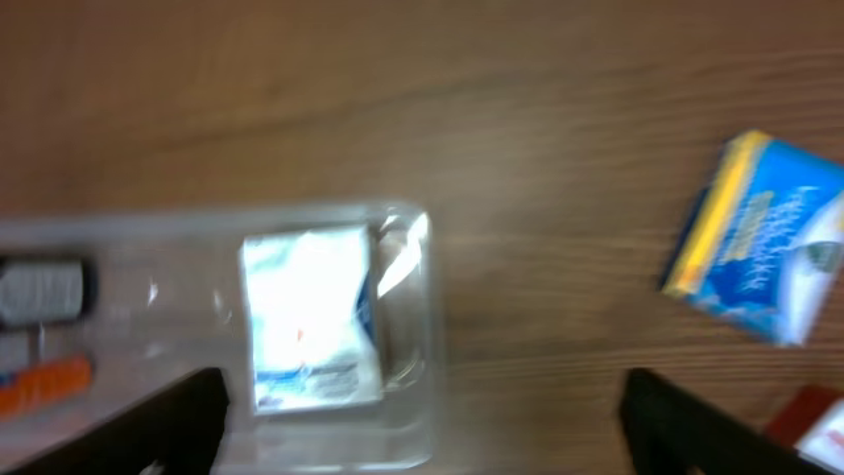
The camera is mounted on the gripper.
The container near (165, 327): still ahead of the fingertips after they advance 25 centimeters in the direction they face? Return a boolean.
false
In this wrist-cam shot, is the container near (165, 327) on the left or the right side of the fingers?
Left for the container near (165, 327).
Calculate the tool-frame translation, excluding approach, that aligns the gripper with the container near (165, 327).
Go 18.7 centimeters to the left and 12.0 centimeters down.
